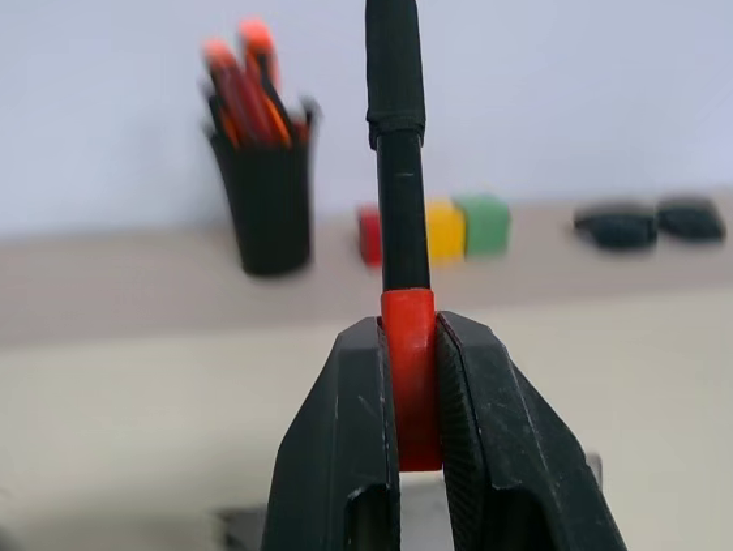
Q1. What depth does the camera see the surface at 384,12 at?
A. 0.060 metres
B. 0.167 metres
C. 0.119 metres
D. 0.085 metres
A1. C

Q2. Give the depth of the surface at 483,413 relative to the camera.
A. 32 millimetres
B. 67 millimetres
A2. B

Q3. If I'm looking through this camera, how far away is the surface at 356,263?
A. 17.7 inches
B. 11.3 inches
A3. A

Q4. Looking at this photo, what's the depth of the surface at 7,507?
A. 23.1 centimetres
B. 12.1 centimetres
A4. A

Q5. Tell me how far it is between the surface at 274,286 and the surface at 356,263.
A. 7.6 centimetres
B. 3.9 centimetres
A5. A

